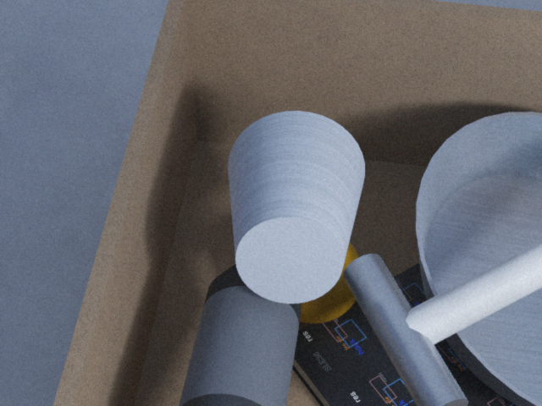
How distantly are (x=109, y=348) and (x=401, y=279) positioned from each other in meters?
0.248

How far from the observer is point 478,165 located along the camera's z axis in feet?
2.701

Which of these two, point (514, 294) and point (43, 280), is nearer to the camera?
point (514, 294)

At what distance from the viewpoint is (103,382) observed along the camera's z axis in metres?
0.687

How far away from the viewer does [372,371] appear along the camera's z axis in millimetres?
798

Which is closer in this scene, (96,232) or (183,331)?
(183,331)

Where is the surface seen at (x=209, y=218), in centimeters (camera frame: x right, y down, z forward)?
(-4.8, 1.2, 90.0)

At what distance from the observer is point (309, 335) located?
32.11 inches

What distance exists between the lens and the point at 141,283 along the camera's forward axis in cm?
77.4

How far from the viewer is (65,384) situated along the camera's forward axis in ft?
2.037

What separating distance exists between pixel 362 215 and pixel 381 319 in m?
0.220

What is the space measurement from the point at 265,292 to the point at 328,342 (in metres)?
0.134

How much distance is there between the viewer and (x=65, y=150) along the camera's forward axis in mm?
945

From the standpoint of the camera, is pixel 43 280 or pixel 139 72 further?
pixel 139 72

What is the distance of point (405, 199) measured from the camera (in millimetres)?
914

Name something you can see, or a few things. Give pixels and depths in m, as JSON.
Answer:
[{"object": "bottle", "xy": [241, 348], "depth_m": 0.674}]

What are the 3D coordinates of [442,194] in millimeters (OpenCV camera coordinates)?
(119, -6, 800)

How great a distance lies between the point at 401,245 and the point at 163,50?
0.802 feet
